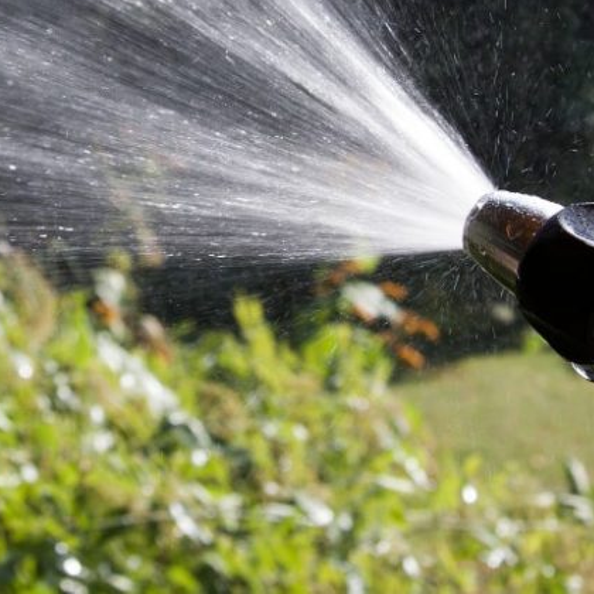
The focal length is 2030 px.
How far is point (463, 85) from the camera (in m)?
0.940
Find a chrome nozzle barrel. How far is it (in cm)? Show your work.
Pixel: (505, 231)
Endpoints: (481, 268), (528, 195)
Size in pixels = √((528 - 481)² + (268 - 195)²) = 87 px
Physical size ≈ 2.7 cm
Depth = focal length × physical size / size in pixels = 2030 × 2.7 / 87 = 63.0 cm
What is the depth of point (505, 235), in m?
0.641
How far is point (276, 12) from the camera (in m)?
0.930
